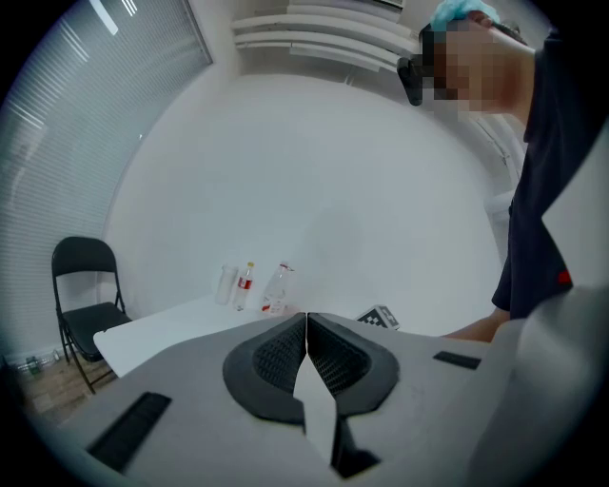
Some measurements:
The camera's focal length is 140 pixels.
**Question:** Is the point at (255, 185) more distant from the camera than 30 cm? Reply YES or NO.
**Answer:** YES

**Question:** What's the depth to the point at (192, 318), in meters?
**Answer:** Looks like 0.46 m.

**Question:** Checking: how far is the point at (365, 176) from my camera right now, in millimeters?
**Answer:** It's about 788 mm away.

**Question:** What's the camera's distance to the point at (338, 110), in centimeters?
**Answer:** 85 cm from the camera.

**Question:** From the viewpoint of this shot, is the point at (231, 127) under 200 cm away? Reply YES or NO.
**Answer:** YES

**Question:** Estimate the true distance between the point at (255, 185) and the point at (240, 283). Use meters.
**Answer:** It comes to 0.54 m.

